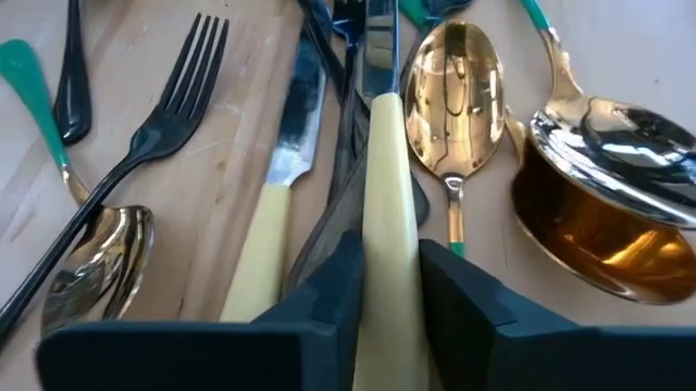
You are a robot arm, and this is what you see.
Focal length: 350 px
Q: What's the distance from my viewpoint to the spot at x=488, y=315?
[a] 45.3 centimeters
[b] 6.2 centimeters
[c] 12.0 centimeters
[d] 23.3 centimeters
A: [b] 6.2 centimeters
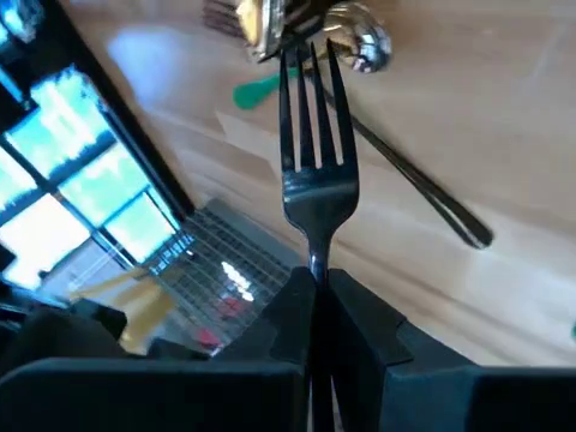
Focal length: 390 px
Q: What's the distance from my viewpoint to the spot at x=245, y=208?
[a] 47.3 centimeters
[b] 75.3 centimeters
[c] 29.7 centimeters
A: [a] 47.3 centimeters
